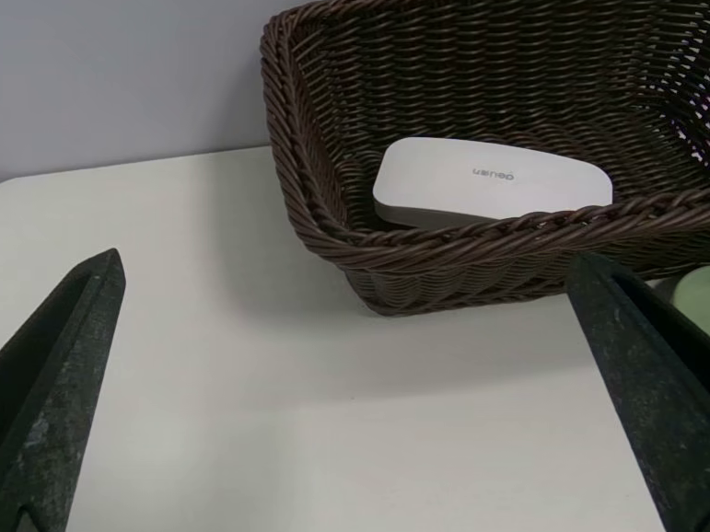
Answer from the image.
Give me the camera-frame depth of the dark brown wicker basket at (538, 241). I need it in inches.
9.6 inches.
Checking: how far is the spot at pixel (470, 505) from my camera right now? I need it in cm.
27.4 centimeters.
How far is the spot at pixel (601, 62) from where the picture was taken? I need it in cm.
40.6 centimeters.
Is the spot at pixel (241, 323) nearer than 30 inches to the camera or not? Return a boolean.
True
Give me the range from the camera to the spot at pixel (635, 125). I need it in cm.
42.1 centimeters.
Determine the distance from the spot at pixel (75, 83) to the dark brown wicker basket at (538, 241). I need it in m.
0.313 meters.
